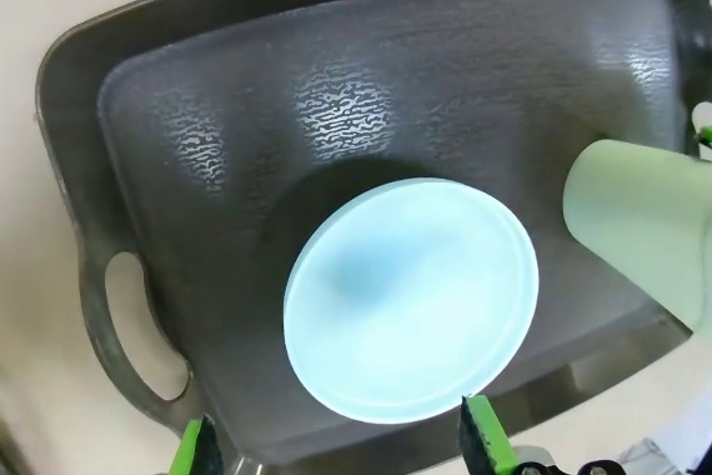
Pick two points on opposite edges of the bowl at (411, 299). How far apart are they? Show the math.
Real size ≈ 11.2 cm
Edges: (294, 370), (525, 228)
Apparent size = √((525 − 294)² + (370 − 228)²) = 271 px
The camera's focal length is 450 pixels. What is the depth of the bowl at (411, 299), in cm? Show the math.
Depth = focal length × real size / apparent size = 450 × 11.2 / 271 = 18.6 cm
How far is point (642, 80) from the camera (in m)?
0.214
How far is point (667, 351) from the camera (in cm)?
27.6
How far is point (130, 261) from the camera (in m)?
0.207
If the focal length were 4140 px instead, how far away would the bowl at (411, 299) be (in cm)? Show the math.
Depth = focal length × real size / apparent size = 4140 × 11.2 / 271 = 171.1 cm
